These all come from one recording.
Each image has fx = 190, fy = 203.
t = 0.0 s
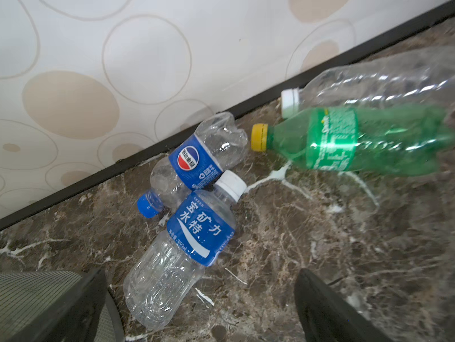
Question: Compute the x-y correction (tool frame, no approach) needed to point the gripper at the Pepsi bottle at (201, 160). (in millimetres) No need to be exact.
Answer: 4 mm to the right, 2 mm up

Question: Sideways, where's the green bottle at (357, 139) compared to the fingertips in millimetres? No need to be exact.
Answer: 141 mm to the right

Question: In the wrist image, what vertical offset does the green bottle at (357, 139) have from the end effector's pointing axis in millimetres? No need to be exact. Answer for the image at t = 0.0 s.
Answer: 36 mm up

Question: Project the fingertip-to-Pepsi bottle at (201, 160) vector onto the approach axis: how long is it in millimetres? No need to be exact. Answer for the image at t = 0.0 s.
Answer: 135 mm

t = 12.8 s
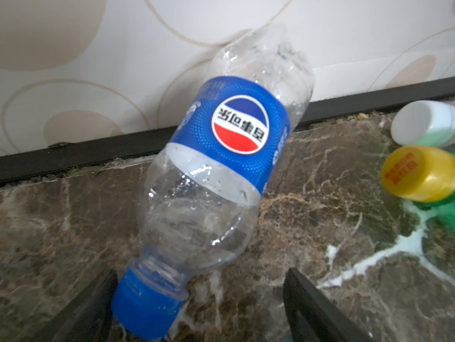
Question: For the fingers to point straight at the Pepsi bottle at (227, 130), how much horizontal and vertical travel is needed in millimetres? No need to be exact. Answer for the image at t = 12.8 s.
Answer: 13 mm to the right, 64 mm up

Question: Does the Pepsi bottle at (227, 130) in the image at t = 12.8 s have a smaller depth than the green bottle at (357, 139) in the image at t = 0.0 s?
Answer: Yes

